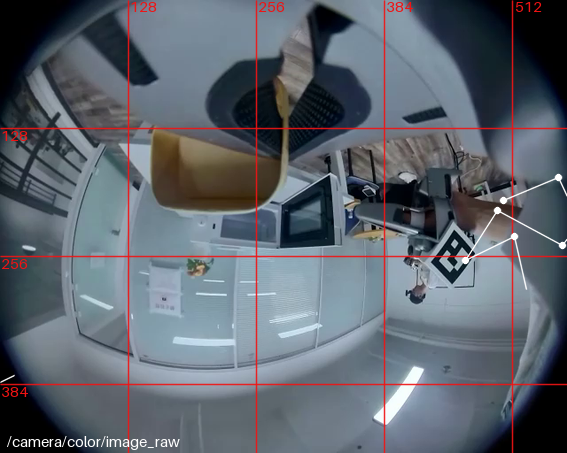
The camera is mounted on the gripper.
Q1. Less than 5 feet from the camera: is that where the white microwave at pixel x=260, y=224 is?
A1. yes

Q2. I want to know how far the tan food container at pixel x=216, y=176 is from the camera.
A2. I'd estimate 0.5 feet.

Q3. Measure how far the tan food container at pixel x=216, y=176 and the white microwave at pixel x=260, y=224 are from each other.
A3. About 1.8 feet apart.

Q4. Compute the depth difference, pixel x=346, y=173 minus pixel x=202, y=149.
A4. 4.6 feet more distance.

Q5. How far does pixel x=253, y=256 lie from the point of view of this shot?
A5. About 4.5 feet from the camera.

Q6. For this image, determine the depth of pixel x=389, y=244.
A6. Roughly 8.6 feet from the viewpoint.

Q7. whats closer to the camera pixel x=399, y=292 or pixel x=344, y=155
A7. Should be pixel x=344, y=155.

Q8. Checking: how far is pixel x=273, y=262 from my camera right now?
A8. It's about 4.7 feet away.

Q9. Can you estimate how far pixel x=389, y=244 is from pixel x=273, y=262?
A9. Straight line: 9.4 feet.

